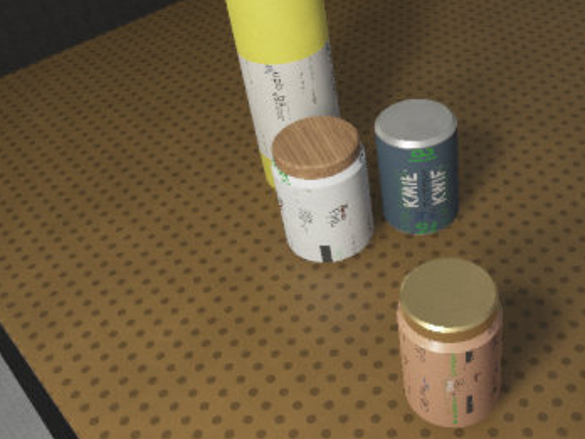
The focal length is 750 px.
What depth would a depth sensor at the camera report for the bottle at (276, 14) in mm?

643

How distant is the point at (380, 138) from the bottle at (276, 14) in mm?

141

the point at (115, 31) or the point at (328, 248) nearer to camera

point at (328, 248)

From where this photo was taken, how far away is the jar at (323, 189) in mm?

633

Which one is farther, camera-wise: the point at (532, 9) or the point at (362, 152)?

point at (532, 9)

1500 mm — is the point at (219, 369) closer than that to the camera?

yes

